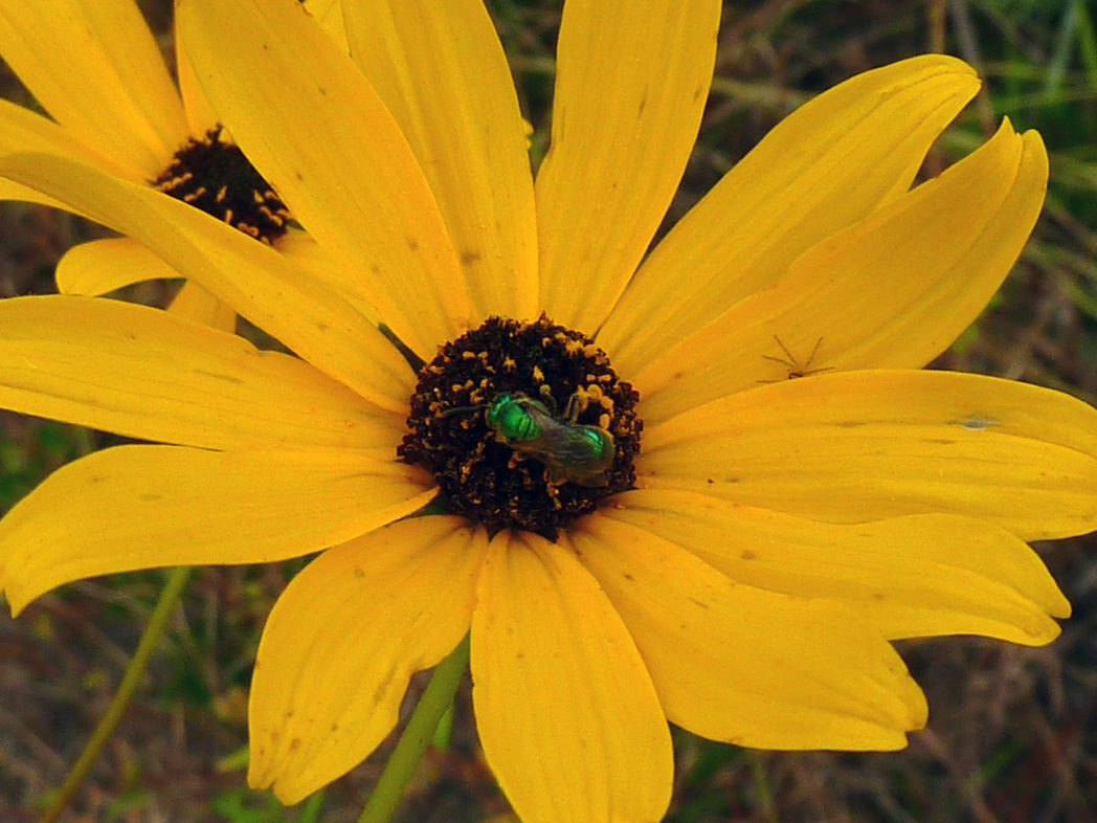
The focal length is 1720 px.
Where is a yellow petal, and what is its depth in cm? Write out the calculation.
Location: (869, 565)
Edges: (602, 509), (1070, 608)
Apparent size = √((1070 − 602)² + (608 − 509)²) = 478 px
Actual size ≈ 2.7 cm
Distance = focal length × actual size / apparent size = 1720 × 2.7 / 478 = 9.7 cm
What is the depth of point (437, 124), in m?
0.108
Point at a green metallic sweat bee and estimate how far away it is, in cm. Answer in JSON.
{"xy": [552, 439], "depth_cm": 9.9}
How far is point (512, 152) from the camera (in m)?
0.108
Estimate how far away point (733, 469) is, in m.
0.105
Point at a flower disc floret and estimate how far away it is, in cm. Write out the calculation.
Location: (483, 434)
Edges: (408, 418), (639, 429)
Apparent size = √((639 − 408)² + (429 − 418)²) = 231 px
Actual size ≈ 1.4 cm
Distance = focal length × actual size / apparent size = 1720 × 1.4 / 231 = 10.4 cm
